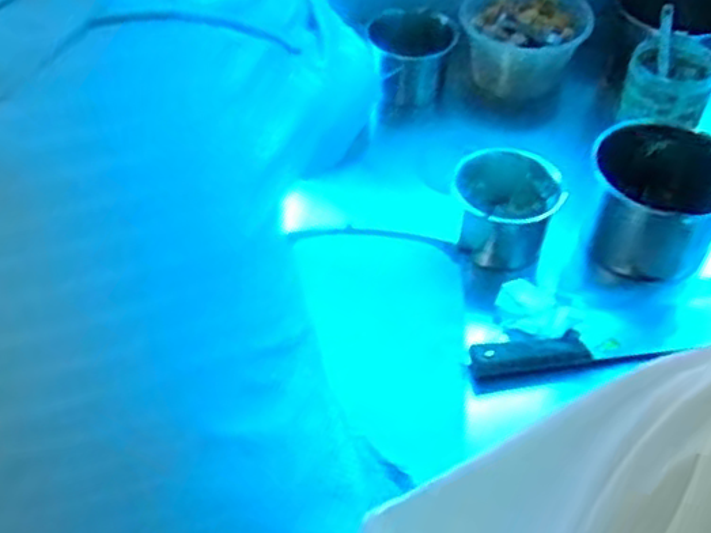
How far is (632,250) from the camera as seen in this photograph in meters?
0.987

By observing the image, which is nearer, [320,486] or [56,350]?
[56,350]

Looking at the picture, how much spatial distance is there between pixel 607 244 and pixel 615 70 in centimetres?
36.2

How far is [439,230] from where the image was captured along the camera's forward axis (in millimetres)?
1210

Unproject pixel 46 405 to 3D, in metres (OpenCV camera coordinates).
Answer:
(-0.156, 0.071, 0.455)

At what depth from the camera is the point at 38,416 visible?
0.456 metres

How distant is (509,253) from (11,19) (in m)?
0.667

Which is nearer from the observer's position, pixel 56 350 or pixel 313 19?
pixel 56 350

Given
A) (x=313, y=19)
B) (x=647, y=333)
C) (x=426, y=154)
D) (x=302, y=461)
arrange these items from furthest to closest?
(x=426, y=154)
(x=647, y=333)
(x=313, y=19)
(x=302, y=461)

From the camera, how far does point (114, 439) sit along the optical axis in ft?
1.547

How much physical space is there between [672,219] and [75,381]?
2.363 ft

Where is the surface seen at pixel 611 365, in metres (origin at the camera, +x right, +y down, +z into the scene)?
(0.250, 0.097, 0.897)

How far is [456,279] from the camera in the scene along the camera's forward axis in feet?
3.206

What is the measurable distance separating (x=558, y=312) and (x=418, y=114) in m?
0.376

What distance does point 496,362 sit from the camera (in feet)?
2.924

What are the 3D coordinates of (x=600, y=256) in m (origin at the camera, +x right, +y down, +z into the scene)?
(0.263, -0.011, 0.985)

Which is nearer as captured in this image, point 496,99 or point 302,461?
point 302,461

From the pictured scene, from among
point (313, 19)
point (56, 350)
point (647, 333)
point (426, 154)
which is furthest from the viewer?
point (426, 154)

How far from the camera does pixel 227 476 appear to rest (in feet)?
1.641

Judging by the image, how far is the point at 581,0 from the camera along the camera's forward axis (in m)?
1.193

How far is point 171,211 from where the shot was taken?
49.1cm

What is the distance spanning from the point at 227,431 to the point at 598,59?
0.873 meters

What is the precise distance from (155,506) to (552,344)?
0.519 metres
